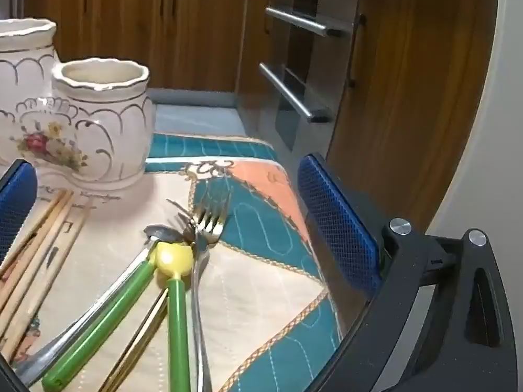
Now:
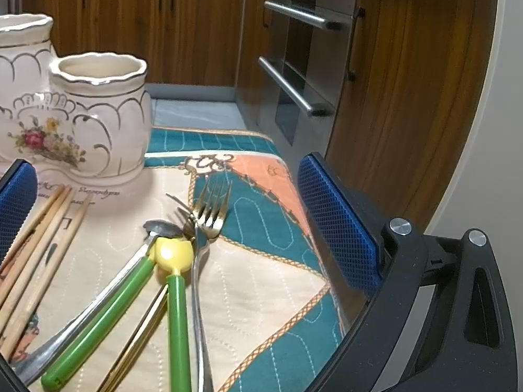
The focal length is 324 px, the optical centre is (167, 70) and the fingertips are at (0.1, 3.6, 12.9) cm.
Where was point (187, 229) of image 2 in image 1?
[187, 234]
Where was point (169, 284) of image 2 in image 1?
[169, 288]
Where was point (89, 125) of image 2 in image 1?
[92, 130]
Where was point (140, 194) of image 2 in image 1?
[141, 199]
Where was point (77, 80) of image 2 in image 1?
[80, 86]
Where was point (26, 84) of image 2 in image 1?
[29, 88]
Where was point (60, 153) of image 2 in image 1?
[62, 158]
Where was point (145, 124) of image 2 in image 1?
[147, 130]
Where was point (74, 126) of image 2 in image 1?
[77, 130]
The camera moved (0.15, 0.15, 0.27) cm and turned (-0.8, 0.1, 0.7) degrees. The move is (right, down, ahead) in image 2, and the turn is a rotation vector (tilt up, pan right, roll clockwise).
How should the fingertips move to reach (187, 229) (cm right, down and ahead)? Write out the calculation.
Match in image 1: (187, 234)
Lens distortion: too large to triangulate
Depth ≈ 21.2 cm
Right of the camera ≈ 1.4 cm
Down from the camera ≈ 11.4 cm
From the fingertips = (right, down, depth) - fingertips = (1.4, 11.4, 21.2) - (0.1, 3.6, 12.9) = (1.3, 7.8, 8.3) cm
Is that point where the fingertips would close? no
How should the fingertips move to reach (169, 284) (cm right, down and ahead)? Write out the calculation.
Match in image 1: (169, 288)
Lens distortion: too large to triangulate
Depth ≈ 15.7 cm
Right of the camera ≈ 0.1 cm
Down from the camera ≈ 12.3 cm
From the fingertips = (right, down, depth) - fingertips = (0.1, 12.3, 15.7) - (0.1, 3.6, 12.9) = (0.0, 8.7, 2.8) cm
Is that point where the fingertips would close? no
